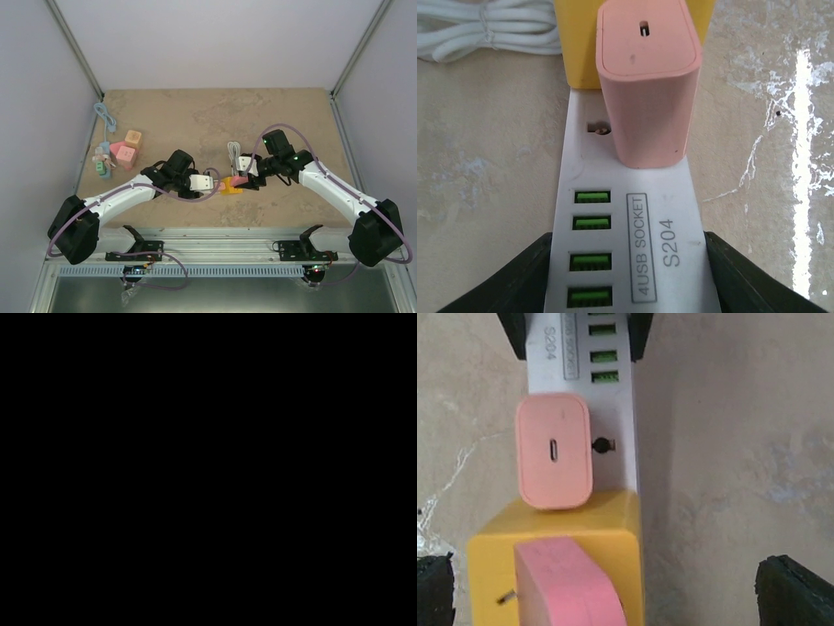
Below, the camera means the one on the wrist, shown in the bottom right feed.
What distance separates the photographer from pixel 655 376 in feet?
0.986

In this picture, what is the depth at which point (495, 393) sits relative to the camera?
0.268 m

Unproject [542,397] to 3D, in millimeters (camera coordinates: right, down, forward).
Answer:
(-30, -26, 153)

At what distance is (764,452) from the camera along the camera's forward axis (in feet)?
0.984

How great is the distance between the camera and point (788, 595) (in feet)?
0.290

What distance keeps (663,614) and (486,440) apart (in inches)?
5.67

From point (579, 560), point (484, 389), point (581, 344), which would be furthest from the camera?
point (484, 389)

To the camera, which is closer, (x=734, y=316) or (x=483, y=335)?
(x=483, y=335)

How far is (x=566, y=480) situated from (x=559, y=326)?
0.080 meters

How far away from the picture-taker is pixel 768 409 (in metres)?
0.313

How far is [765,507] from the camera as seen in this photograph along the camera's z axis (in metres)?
0.286

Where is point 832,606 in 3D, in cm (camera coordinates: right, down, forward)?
(3.4, 2.3, 7.5)

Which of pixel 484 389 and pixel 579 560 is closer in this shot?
pixel 579 560

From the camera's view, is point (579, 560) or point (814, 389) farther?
point (814, 389)

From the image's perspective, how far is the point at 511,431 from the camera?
0.263m

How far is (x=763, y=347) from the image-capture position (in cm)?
33.2

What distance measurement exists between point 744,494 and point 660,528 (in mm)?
63

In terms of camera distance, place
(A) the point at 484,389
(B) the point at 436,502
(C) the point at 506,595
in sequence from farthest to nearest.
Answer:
(A) the point at 484,389
(B) the point at 436,502
(C) the point at 506,595

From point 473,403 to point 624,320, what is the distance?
0.120 m

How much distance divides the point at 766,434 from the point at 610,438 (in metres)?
0.149

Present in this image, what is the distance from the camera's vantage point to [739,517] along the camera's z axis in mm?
279

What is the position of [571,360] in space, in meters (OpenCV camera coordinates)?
(-0.025, -0.051, 0.197)

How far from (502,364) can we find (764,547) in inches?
8.07
